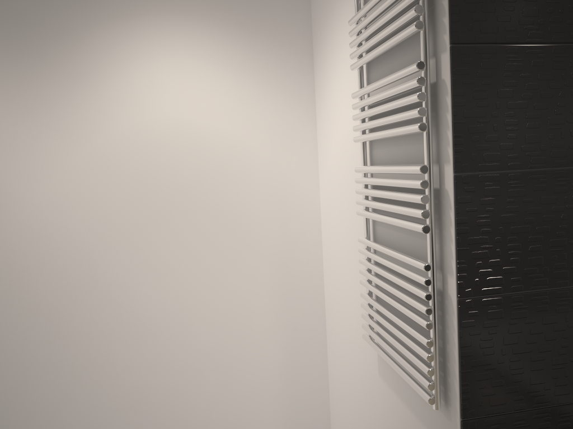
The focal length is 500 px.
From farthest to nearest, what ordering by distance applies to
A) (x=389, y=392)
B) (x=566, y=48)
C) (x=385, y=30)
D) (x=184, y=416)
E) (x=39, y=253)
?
(x=184, y=416)
(x=39, y=253)
(x=389, y=392)
(x=385, y=30)
(x=566, y=48)

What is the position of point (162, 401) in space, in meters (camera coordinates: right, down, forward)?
(-0.55, 0.90, 2.18)

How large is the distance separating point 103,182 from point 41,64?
53 cm

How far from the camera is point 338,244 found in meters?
2.01

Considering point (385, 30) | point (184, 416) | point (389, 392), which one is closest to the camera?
point (385, 30)

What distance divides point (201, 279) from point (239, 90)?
0.85 meters

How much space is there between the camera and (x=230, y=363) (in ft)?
7.32

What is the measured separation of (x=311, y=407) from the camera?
2315 mm

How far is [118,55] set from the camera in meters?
2.07

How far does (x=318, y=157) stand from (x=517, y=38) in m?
1.22

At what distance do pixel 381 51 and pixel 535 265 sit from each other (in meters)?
0.66

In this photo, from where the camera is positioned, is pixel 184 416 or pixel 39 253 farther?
pixel 184 416

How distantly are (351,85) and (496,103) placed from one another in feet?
2.31

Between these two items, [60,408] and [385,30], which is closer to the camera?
[385,30]

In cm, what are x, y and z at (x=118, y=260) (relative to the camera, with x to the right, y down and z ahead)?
(-72, 27, 212)

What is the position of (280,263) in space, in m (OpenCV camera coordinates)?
(-0.03, 0.30, 2.25)

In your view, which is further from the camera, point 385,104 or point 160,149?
point 160,149

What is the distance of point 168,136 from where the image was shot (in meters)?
2.13

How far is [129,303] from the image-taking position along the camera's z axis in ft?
7.00

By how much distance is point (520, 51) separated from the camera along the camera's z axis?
1.10m

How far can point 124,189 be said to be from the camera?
2.11m

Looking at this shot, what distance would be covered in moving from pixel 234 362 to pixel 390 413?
883 millimetres

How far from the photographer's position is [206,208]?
2.17m
